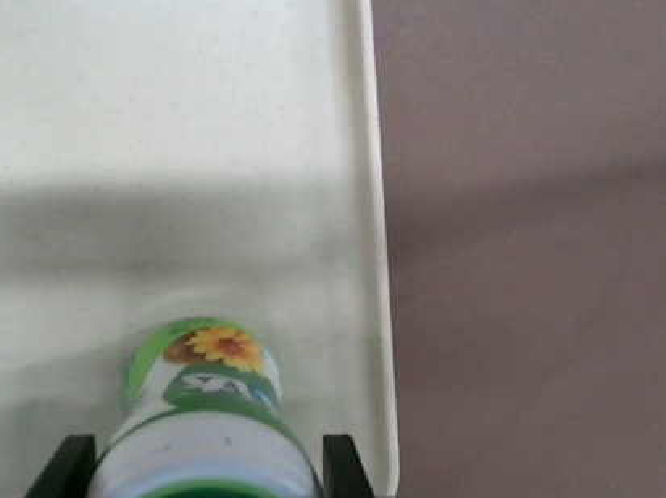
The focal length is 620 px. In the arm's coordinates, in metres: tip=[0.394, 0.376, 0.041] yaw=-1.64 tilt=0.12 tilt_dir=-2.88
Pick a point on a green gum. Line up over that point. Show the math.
Green gum: pixel (203, 477)
Going straight down, the gripper lands at: (213, 457)
Offset right in the image ≈ 0.000 m
Offset up in the image ≈ 0.017 m (measured parallel to the ground, though from here the point appears below the landing spot)
Image right, in the arm's axes = (cos(yaw), sin(yaw)) = (cos(-1.64), sin(-1.64)) = (-0.069, -0.998)
Image up, in the arm's axes = (-sin(yaw), cos(yaw)) = (0.998, -0.069)
Move = offset right * image right + offset up * image up = 0.000 * (-0.069, -0.998) + 0.017 * (0.998, -0.069) = (0.017, -0.001) m
Target = tip + move = (0.394, 0.376) + (0.017, -0.001) = (0.411, 0.375) m
Length of the move = sqrt(0.017^2 + (-0.001)^2) = 0.017 m
Lined up already (within 0.02 m)? 0.017 < 0.02, so yes
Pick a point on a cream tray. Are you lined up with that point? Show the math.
Cream tray: pixel (133, 66)
Going straight down, the gripper lands at: (213, 457)
Offset right in the image ≈ -0.021 m
Offset up in the image ≈ 0.097 m
Image right, in the arm's axes = (cos(yaw), sin(yaw)) = (cos(-1.64), sin(-1.64)) = (-0.069, -0.998)
Image up, in the arm's axes = (-sin(yaw), cos(yaw)) = (0.998, -0.069)
Move = offset right * image right + offset up * image up = -0.021 * (-0.069, -0.998) + 0.097 * (0.998, -0.069) = (0.098, 0.014) m
Target = tip + move = (0.394, 0.376) + (0.098, 0.014) = (0.492, 0.390) m
Length of the move = sqrt(0.098^2 + 0.014^2) = 0.099 m
Lined up (within 0.02 m)? 0.099 >= 0.02, so no
